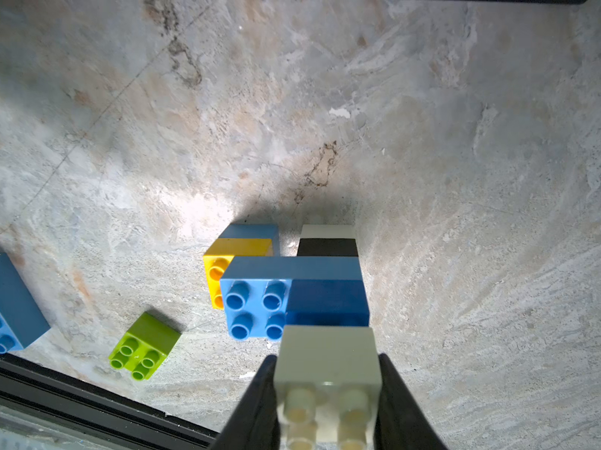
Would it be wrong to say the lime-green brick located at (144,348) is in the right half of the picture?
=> yes
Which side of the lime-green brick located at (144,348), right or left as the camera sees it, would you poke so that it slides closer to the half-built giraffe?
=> left
